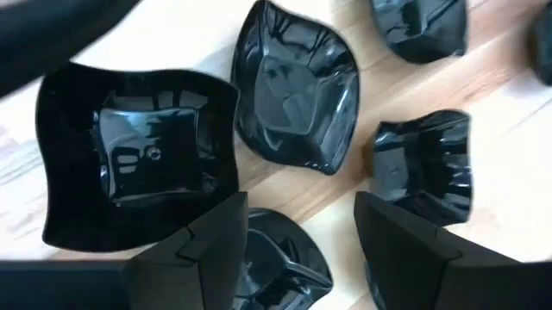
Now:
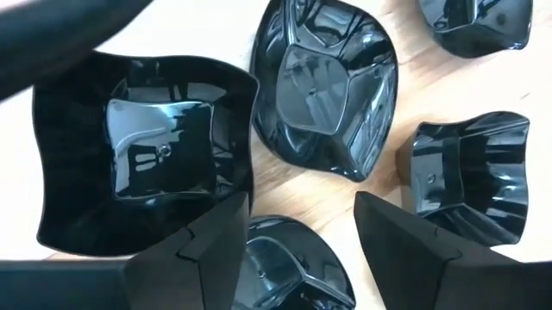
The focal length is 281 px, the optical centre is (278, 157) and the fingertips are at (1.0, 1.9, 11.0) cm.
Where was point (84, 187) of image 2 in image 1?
[83, 190]
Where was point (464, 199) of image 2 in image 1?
[424, 187]
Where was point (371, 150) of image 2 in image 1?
[339, 147]
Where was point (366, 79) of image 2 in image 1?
[332, 86]
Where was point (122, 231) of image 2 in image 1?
[119, 229]
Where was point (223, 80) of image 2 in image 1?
[206, 90]
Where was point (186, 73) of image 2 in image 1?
[172, 84]
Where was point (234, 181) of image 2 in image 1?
[220, 180]
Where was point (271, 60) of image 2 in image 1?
[249, 70]
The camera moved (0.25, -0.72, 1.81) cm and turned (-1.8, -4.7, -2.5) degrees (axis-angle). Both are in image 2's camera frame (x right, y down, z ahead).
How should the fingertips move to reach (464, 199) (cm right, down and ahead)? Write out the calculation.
In image 1: (424, 187)
Lens distortion: small
With the camera's turn undone = (424, 187) rotated by (1.8, 4.7, 2.5) degrees = (453, 186)
Parallax in y = 186 − 199 = -13 px
Pixels from centre = 186 − 157 = 29 px
Depth = (focal length × move down − pixels from centre × move ahead) ÷ parallax = (281 × (-0.72) − 29 × 1.81) ÷ (-13) = (-202.32 − 52.49) ÷ (-13) = -254.81 ÷ (-13) = 19.6 cm
Right of the camera ≈ 13.2 cm
Down from the camera ≈ 2.9 cm
From the fingertips = (right, down, depth) − fingertips = (13.2, 2.9, 19.6) − (1.0, 1.9, 11.0) = (12.2, 1.0, 8.6) cm
Is that point where the fingertips would close? no
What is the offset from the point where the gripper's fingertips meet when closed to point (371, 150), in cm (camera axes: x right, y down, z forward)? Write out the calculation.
In image 1: (339, 147)
Lens distortion: small
With the camera's turn undone = (339, 147) rotated by (1.8, 4.7, 2.5) degrees = (364, 141)
Parallax in y = 141 − 150 = -9 px, too small to triangulate
Depth ≈ 15.7 cm
Right of the camera = (x − centre x) × depth ÷ focal length = (371 − 278) × 15.7 ÷ 281 = 5.2 cm
Down from the camera = (y − centre y) × depth ÷ focal length = (150 − 157) × 15.7 ÷ 281 = -0.4 cm
From the fingertips = (right, down, depth) − fingertips = (5.2, -0.4, 15.7) − (1.0, 1.9, 11.0) = (4.2, -2.3, 4.7) cm
Is that point where the fingertips would close? no
